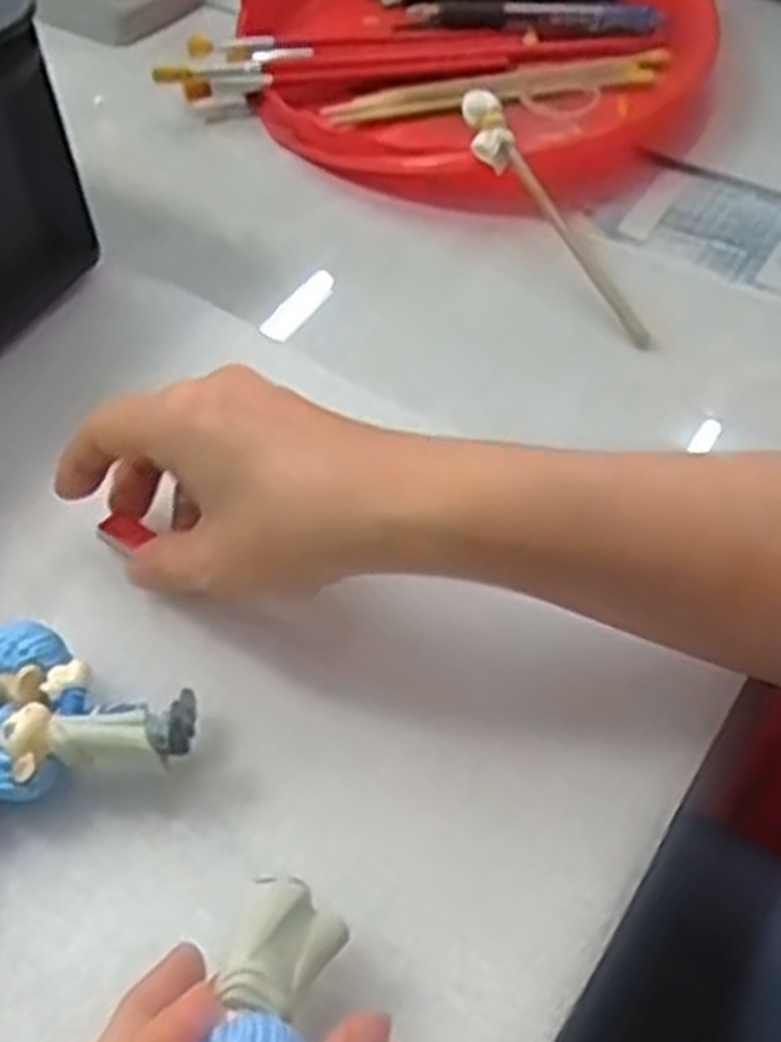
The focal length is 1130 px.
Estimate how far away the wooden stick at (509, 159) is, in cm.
49.4
